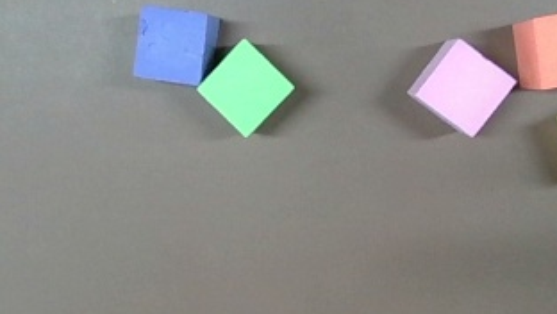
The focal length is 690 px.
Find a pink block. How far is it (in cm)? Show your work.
Pixel: (459, 86)
Edges: (431, 63), (493, 110)
Size in the image = sqrt((493 - 431)^2 + (110 - 63)^2) = 78 px
Physical size ≈ 6.6 cm
Depth = focal length * physical size / size in the image = 690 * 6.6 / 78 = 58.4 cm
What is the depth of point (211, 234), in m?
0.677
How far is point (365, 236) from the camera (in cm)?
66.9
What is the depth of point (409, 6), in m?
0.633
